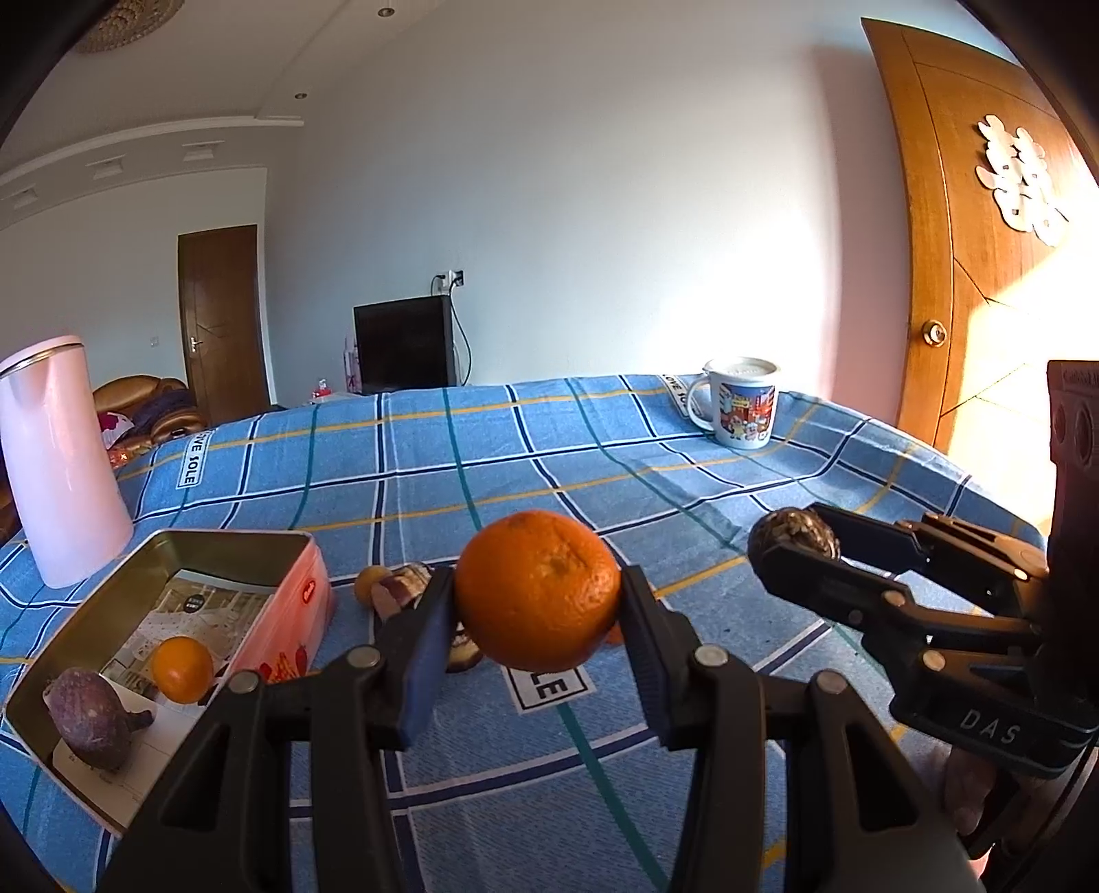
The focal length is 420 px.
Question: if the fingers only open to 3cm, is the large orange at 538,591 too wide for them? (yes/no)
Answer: yes

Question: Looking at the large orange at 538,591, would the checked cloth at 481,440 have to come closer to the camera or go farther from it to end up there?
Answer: closer

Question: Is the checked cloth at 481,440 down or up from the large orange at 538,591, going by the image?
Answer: up

